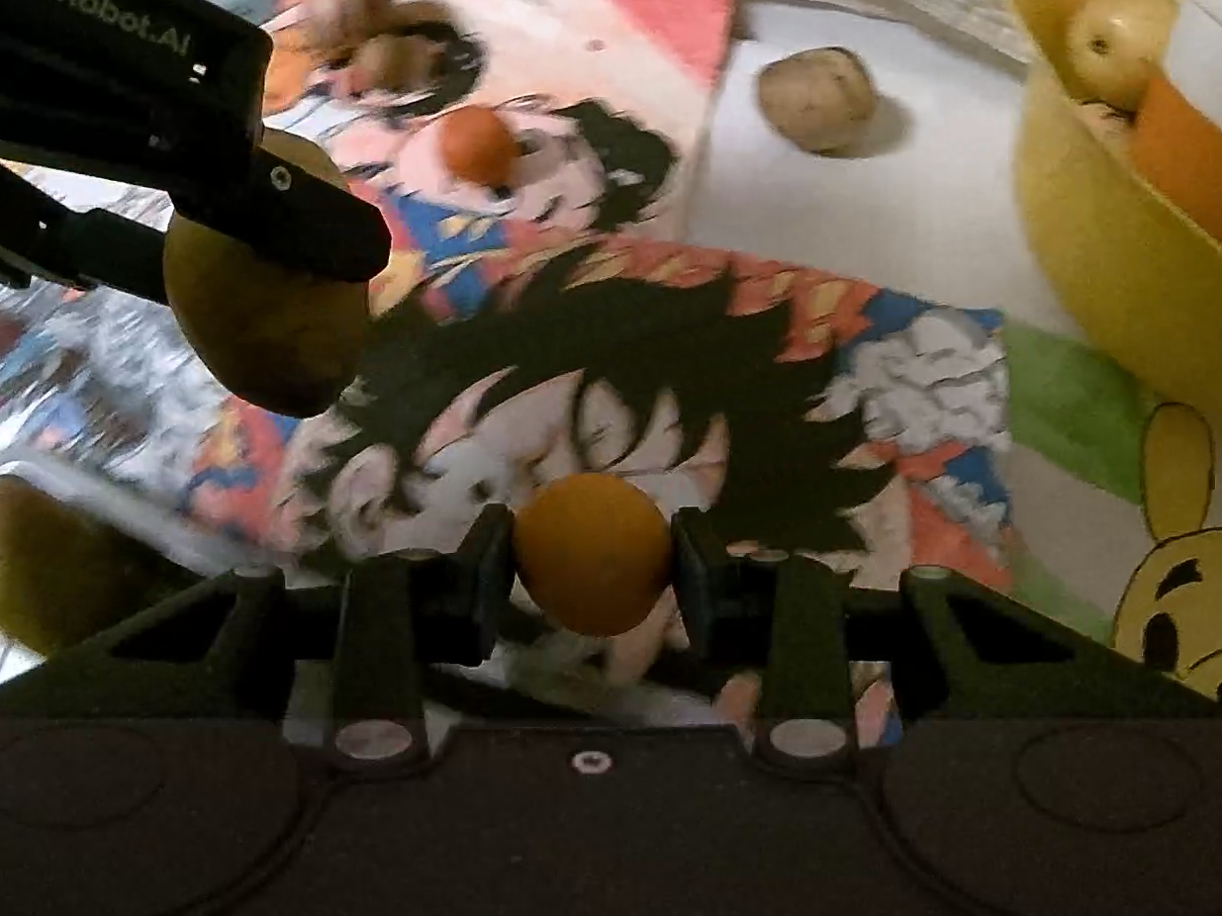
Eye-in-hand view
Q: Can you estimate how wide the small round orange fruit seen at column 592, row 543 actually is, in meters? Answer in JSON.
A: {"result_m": 0.031}
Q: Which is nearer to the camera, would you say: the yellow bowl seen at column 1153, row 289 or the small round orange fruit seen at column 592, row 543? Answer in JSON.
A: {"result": "small round orange fruit"}
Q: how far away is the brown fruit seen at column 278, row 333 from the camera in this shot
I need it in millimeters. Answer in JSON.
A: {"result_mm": 159}
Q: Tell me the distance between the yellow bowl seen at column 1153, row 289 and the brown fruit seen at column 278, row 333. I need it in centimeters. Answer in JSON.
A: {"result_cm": 25.3}
